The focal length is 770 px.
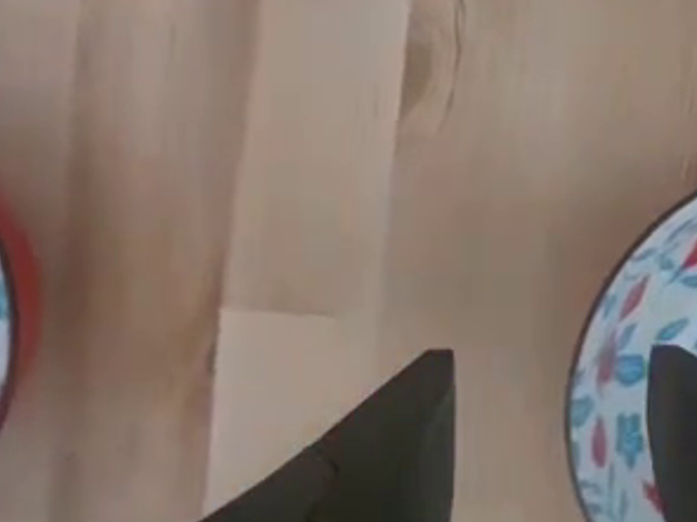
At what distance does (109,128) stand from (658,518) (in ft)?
0.604

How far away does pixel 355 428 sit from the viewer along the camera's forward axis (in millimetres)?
79

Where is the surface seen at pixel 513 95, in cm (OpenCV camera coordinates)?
(4.7, -4.7, 21.3)

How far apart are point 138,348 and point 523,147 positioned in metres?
0.126

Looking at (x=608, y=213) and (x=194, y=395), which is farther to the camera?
(x=194, y=395)

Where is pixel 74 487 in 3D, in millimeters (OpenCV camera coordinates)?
(-79, 67, 244)

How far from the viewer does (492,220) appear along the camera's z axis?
21.7cm

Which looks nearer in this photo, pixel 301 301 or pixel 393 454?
pixel 393 454

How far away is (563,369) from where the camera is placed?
8.55 inches

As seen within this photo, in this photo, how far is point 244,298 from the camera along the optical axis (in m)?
0.230

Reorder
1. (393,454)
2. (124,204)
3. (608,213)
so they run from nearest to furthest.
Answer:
1. (393,454)
2. (608,213)
3. (124,204)

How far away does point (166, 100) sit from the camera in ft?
0.748

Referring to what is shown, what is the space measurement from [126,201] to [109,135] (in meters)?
0.019

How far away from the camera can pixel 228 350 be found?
232 mm

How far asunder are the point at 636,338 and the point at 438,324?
0.057m

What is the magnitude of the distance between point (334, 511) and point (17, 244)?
0.606 ft

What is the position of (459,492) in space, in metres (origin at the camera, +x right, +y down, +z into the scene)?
(0.034, 0.069, 0.226)

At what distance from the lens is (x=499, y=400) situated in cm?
22.1

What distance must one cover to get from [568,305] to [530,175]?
0.129 ft

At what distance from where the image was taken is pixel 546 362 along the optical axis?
0.714 ft

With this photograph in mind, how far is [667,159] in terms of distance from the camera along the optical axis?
8.17 inches

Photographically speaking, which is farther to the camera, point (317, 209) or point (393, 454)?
point (317, 209)

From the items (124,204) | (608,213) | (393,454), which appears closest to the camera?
(393,454)
